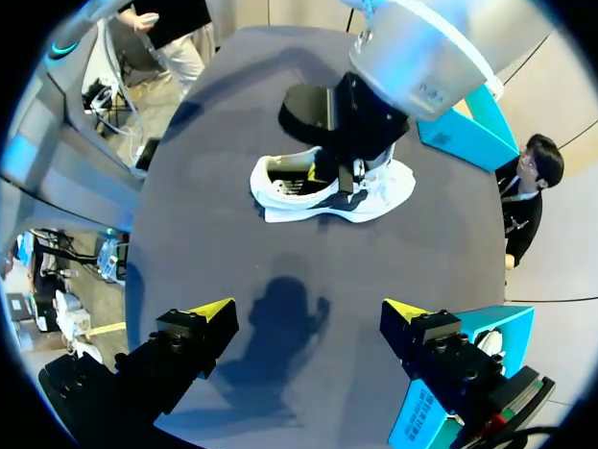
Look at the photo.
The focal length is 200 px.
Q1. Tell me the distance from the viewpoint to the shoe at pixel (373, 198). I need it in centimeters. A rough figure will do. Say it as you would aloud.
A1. thirty-one centimetres

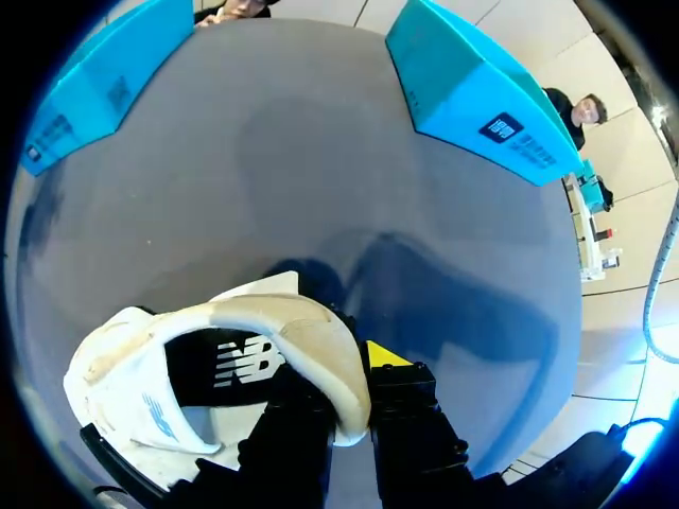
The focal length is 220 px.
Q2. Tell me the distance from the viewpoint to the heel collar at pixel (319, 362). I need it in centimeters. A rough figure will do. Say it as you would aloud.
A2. seven centimetres

